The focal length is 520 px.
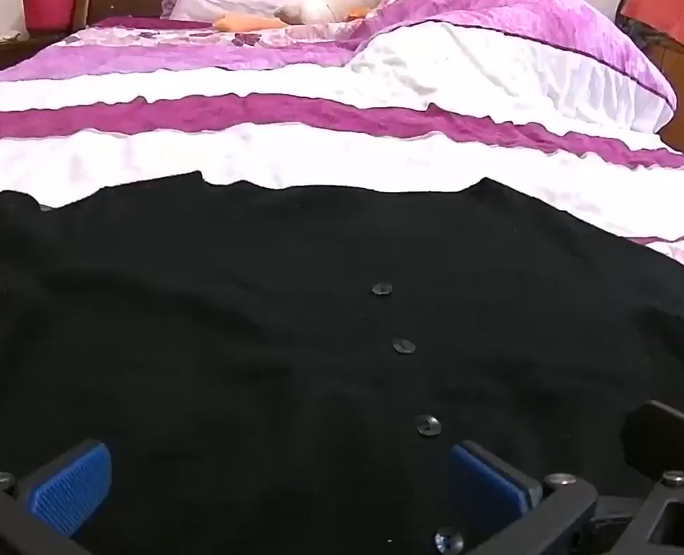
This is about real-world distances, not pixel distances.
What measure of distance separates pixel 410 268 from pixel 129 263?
17.4 cm

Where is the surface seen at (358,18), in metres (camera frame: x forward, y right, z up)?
(1.290, 0.060, 0.701)

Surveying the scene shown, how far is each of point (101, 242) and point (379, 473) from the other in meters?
0.229

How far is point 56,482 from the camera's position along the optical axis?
0.299 feet

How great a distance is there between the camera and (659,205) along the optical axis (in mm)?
529

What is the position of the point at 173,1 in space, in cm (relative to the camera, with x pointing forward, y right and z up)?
(170.5, -60.2, 106.5)

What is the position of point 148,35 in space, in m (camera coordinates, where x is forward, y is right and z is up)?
(1.424, -0.578, 0.769)

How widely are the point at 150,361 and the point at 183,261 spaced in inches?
3.63

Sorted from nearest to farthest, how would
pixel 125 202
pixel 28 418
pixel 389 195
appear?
pixel 28 418
pixel 125 202
pixel 389 195

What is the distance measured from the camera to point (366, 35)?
1.179 meters

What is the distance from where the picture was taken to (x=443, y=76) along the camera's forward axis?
0.820m

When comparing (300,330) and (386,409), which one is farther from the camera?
(300,330)

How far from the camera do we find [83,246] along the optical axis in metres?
0.299

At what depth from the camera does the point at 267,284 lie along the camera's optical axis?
0.297 m

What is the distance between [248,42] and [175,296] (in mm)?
1215

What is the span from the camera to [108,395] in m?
0.207

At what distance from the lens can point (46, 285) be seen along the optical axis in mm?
250

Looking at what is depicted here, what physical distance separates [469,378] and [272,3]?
1780 mm

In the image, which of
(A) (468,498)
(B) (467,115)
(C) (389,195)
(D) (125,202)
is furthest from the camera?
(B) (467,115)

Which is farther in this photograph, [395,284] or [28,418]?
[395,284]

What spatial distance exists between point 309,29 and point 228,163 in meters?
1.060

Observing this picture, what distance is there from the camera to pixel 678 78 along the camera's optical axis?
5.736 ft

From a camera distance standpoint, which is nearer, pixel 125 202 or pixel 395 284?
pixel 395 284
